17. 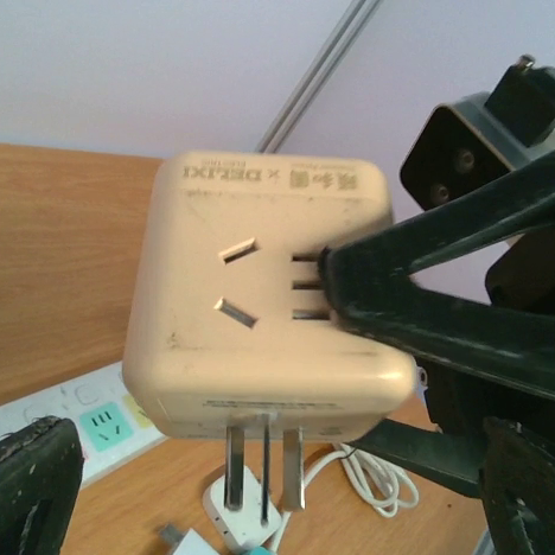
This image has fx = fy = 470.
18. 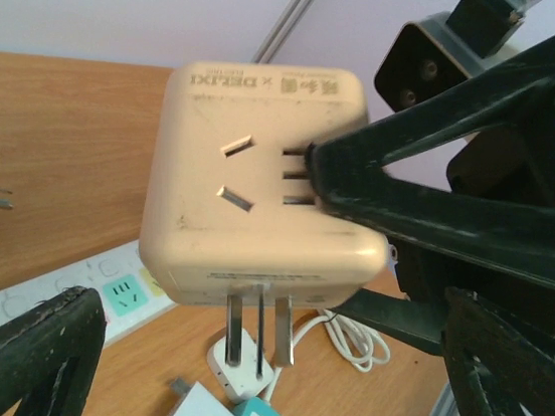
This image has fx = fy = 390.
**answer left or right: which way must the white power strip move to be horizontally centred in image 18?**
right

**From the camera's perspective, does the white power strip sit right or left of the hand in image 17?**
left

